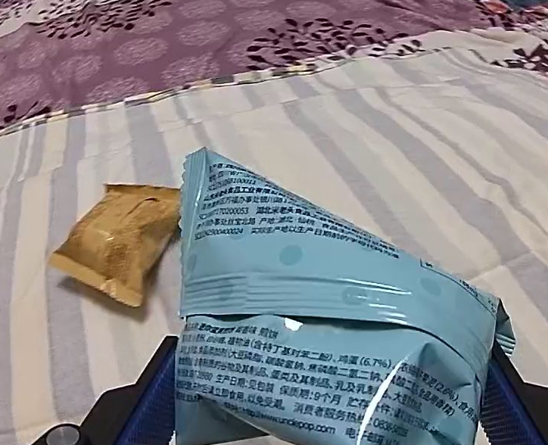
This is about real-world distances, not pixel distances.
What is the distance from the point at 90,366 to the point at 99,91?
0.503 metres

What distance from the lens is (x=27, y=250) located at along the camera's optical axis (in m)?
0.342

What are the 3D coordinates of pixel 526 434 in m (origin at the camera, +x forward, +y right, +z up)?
(0.071, 0.046, -0.040)

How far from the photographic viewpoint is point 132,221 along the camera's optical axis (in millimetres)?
295

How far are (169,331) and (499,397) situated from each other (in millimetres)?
225

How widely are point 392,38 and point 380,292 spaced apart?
0.788 meters

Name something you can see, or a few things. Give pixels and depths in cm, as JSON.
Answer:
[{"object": "blue packet", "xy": [322, 334], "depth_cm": 9.0}, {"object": "brown packet", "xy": [119, 244], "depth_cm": 28.4}]

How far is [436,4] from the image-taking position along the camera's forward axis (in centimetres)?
89.3

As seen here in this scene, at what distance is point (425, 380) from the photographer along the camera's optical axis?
0.084 m

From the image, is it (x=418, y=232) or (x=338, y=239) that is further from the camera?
(x=418, y=232)

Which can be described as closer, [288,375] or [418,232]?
[288,375]

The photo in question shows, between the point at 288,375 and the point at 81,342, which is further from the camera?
the point at 81,342

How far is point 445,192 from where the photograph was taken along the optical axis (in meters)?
0.358

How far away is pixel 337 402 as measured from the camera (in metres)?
0.081

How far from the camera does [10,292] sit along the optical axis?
0.309 meters

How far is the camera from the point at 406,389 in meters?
0.082

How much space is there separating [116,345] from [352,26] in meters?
0.733

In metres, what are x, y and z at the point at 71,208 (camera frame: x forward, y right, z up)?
(0.380, -0.177, 0.012)
